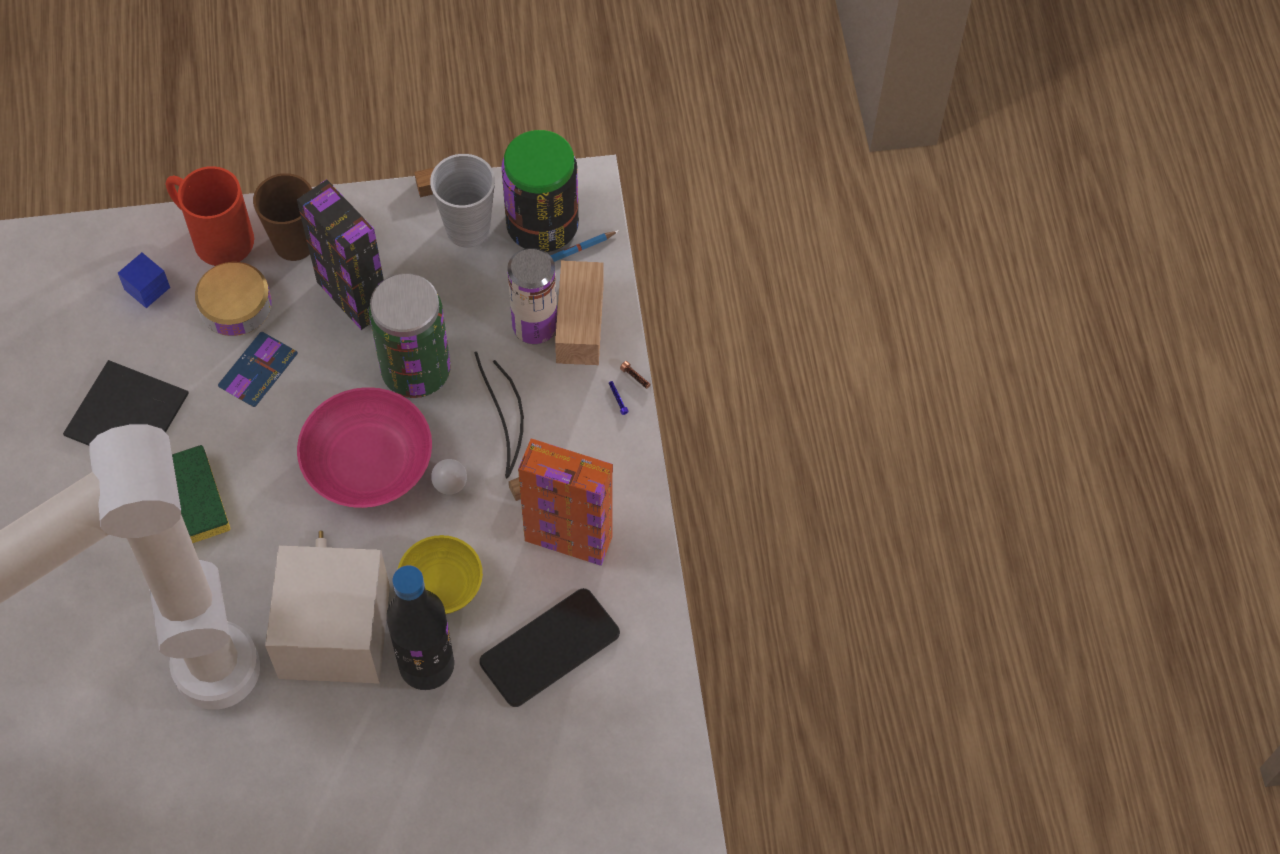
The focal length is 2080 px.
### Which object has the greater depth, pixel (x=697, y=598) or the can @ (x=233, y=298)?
Pixel (x=697, y=598)

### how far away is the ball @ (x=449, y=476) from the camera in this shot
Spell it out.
Two hundred thirty centimetres

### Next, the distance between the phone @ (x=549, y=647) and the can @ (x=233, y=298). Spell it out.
Fifty-six centimetres

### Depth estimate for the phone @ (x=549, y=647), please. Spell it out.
Two hundred twenty-four centimetres

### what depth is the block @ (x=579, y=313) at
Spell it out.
Two hundred thirty-nine centimetres

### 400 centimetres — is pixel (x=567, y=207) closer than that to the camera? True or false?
True

